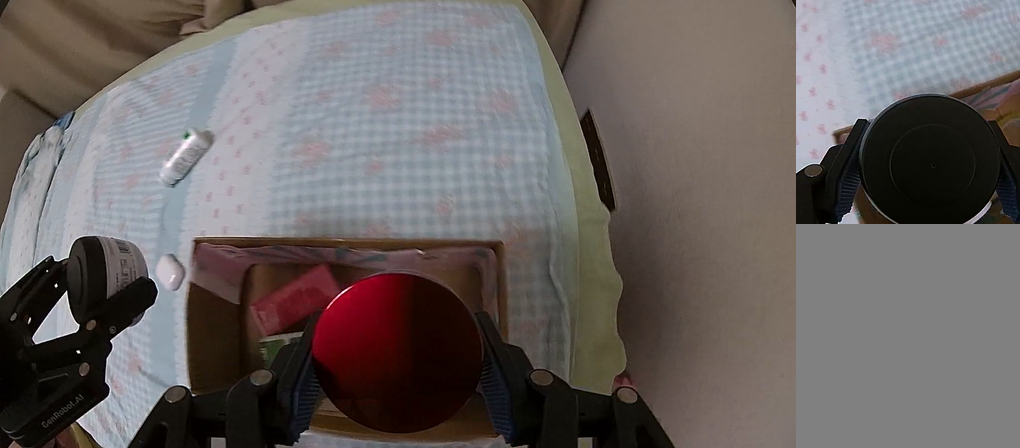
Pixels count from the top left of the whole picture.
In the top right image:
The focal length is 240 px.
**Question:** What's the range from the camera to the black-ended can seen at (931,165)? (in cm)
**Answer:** 8.4 cm or so.

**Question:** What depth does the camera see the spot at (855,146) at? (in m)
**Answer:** Maybe 0.096 m.

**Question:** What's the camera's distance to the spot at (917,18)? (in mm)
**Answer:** Around 374 mm.

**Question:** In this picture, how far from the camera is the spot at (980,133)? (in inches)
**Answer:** I'd say 3.4 in.

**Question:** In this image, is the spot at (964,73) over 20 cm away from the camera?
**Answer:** Yes.

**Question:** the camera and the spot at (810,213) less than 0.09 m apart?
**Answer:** Yes.

